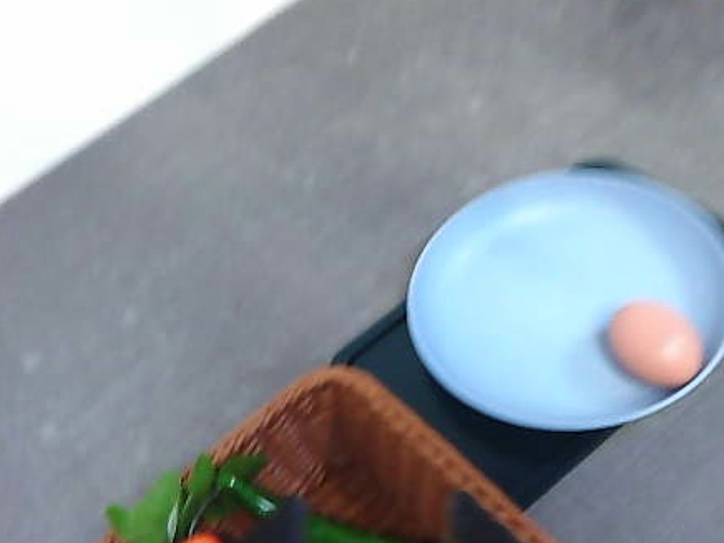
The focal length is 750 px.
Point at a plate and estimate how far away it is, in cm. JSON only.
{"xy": [522, 279], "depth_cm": 53.1}
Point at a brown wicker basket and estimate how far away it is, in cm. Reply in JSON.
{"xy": [341, 440], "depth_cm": 46.0}
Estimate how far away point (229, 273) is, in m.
0.602
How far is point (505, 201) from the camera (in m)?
0.558
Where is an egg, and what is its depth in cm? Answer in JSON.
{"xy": [655, 342], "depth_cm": 44.7}
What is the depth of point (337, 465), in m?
0.467
